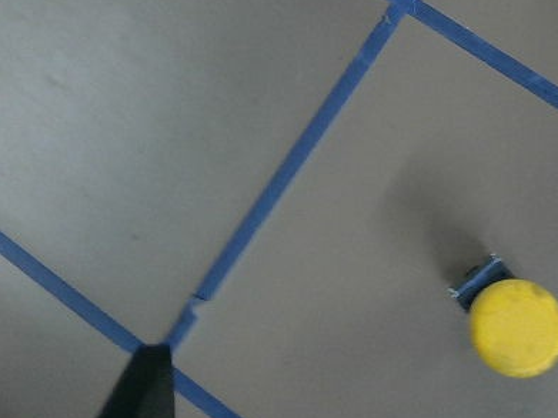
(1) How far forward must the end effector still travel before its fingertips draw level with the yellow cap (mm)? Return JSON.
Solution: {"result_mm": 116}
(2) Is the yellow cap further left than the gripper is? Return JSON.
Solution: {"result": false}
